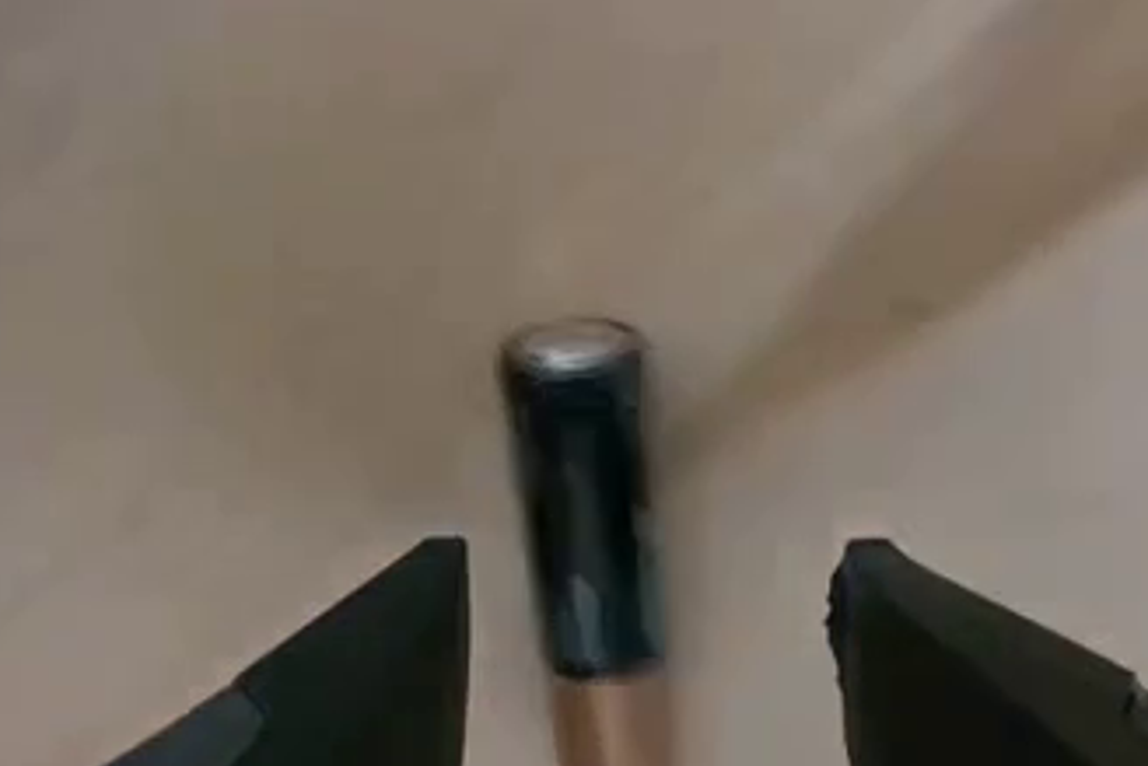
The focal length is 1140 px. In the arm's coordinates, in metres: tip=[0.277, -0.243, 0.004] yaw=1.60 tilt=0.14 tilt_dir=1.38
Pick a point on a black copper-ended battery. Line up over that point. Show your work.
Black copper-ended battery: at (582, 550)
Where the gripper would land: (638, 533)
Offset right in the image ≈ -0.006 m
Offset up in the image ≈ -0.001 m
Image right, in the arm's axes = (cos(yaw), sin(yaw)) = (cos(1.60), sin(1.60)) = (-0.029, 1.000)
Image up, in the arm's axes = (-sin(yaw), cos(yaw)) = (-1.000, -0.029)
Move = offset right × image right + offset up × image up = -0.006 × (-0.029, 1.000) + (-0.001) × (-1.000, -0.029) = (0.001, -0.006) m
Goal = tip + move = (0.277, -0.243) + (0.001, -0.006) = (0.278, -0.249) m
Distance to move = √(0.001² + (-0.006)²) = 0.006 m
Lined up to begin with (within 0.02 m)? 0.006 < 0.02, so yes
